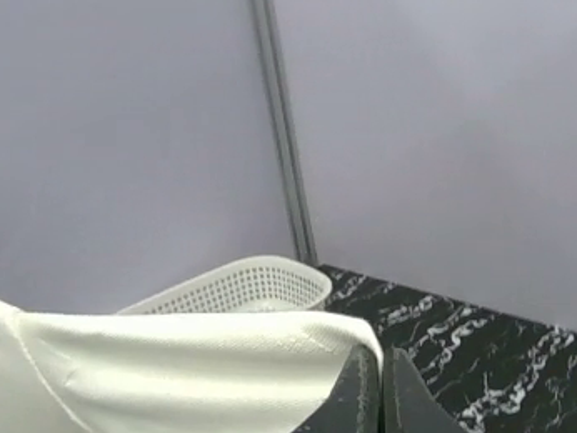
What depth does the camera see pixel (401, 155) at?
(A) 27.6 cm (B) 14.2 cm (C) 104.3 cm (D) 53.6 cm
C
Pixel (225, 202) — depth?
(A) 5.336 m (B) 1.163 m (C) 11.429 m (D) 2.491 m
B
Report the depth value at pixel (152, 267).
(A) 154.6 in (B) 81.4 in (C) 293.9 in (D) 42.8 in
D
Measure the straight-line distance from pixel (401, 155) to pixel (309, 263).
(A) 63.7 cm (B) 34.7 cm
B
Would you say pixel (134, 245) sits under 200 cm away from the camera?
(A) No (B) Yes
B
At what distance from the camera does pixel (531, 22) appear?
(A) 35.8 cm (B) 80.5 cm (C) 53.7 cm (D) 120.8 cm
B
